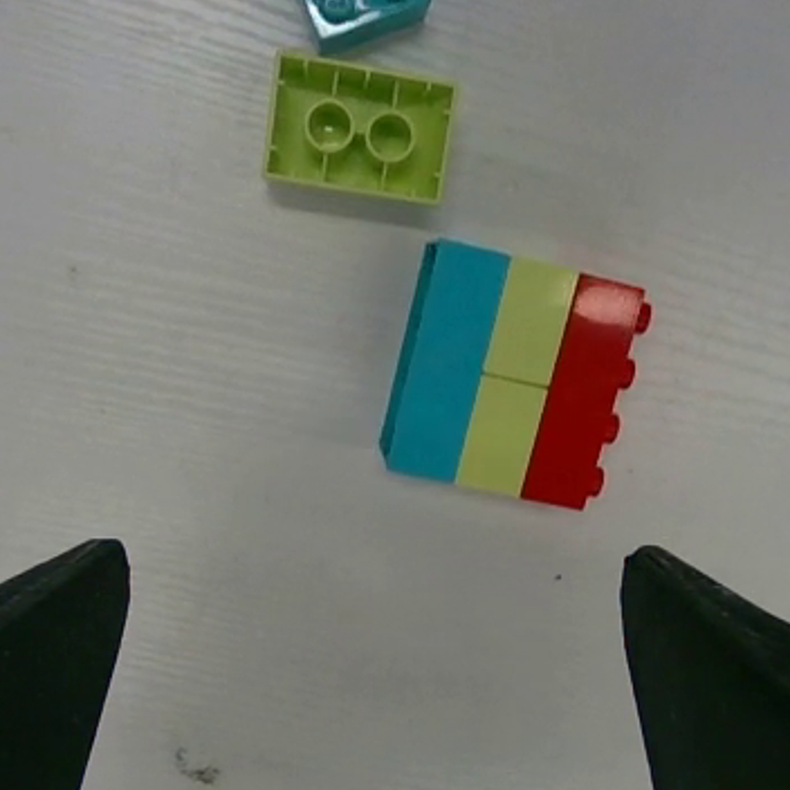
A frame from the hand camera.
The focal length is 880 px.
**Question:** What distance separates the yellow-green brick @ 510,405 from the camera? [m] No need to be exact. Format: JSON
**Answer:** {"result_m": 0.24}

**Question:** What distance separates the small teal brick @ 461,279 from the camera? [m] No need to be exact. Format: JSON
**Answer:** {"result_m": 0.23}

**Question:** How wide does the small teal brick @ 461,279 measure? [m] No need to be exact. Format: JSON
**Answer:** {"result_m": 0.02}

**Question:** What size is the yellow-green brick @ 510,405 along its longest edge? [m] No need to be exact. Format: JSON
**Answer:** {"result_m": 0.03}

**Question:** Looking at this picture, how long is the small teal brick @ 461,279? [m] No need to be exact. Format: JSON
**Answer:** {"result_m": 0.06}

**Question:** width of the yellow-green brick @ 510,405? [m] No need to be exact. Format: JSON
**Answer:** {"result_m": 0.02}

